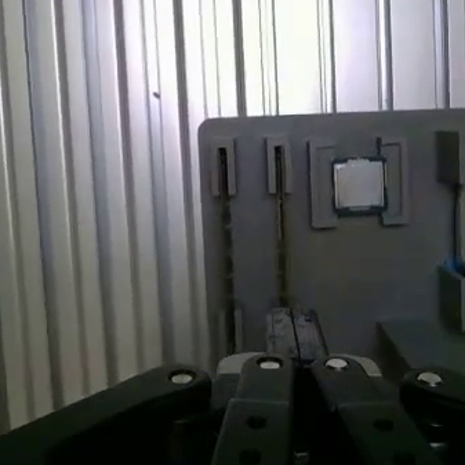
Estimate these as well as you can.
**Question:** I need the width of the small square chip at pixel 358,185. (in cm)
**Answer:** About 3.4 cm across.

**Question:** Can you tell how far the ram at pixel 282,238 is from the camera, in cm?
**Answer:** I'd estimate 36.6 cm.

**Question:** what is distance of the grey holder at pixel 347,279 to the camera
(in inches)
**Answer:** 14.6 in from the camera.

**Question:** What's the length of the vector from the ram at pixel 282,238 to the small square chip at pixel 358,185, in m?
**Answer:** I'd say 0.061 m.

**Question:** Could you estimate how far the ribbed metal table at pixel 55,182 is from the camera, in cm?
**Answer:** Depth: 37.1 cm.

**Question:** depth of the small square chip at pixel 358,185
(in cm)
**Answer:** 35.6 cm or so.

